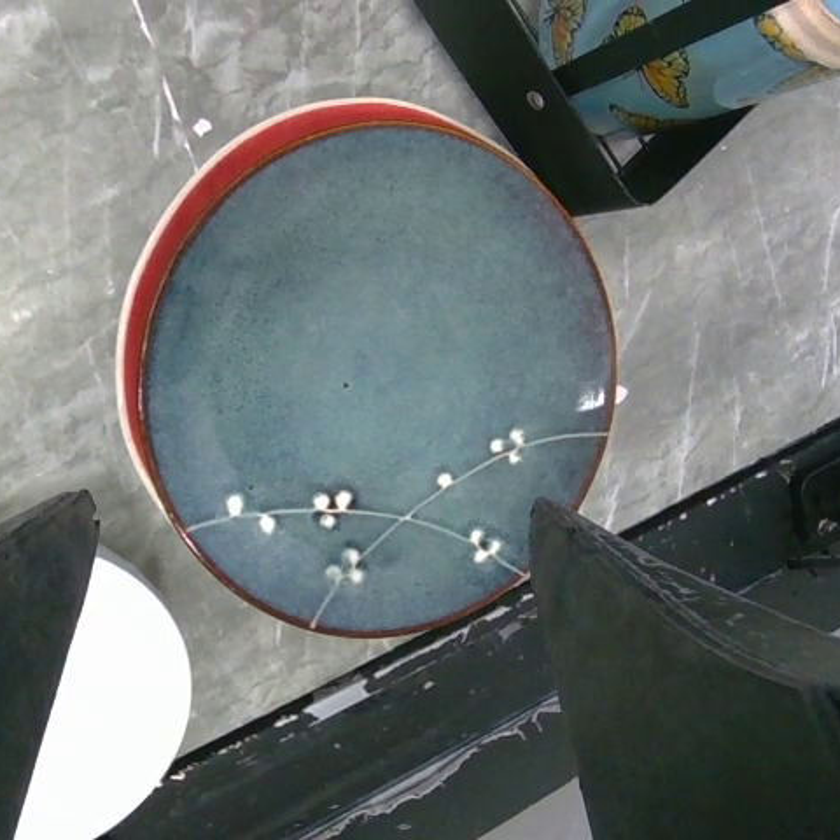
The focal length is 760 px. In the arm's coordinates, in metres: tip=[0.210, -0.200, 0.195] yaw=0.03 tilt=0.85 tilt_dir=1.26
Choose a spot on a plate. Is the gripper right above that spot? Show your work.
Plate: at (364, 363)
Where the gripper would land: (187, 433)
Error right in the image ≈ 0.076 m
Error up in the image ≈ 0.027 m
Image right, in the arm's axes = (cos(yaw), sin(yaw)) = (cos(0.03), sin(0.03)) = (1.000, 0.030)
Image up, in the arm's axes = (-sin(yaw), cos(yaw)) = (-0.030, 1.000)
Move = error right × image right + error up × image up = 0.076 × (1.000, 0.030) + 0.027 × (-0.030, 1.000) = (0.075, 0.029) m
Goal = tip + move = (0.210, -0.200) + (0.075, 0.029) = (0.285, -0.171) m
Length of the move = √(0.075² + 0.029²) = 0.080 m
Lined up (within 0.02 m)? 0.080 ≥ 0.02, so no
